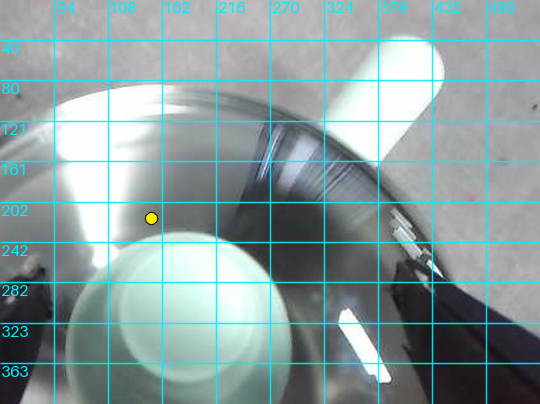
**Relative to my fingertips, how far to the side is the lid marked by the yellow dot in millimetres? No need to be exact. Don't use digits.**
left twenty-six millimetres

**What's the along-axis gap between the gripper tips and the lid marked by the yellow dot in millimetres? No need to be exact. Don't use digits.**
seventy-four millimetres

